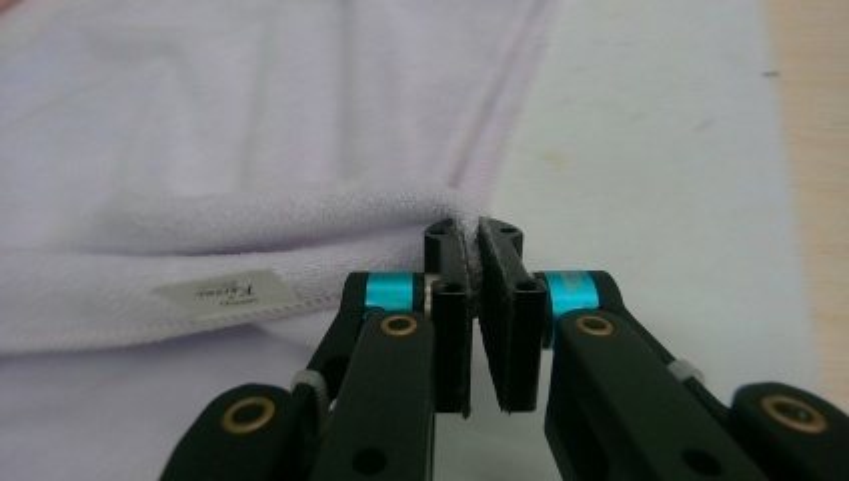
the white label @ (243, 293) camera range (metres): 0.123
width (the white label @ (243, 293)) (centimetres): 1.1
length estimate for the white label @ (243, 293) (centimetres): 3.3
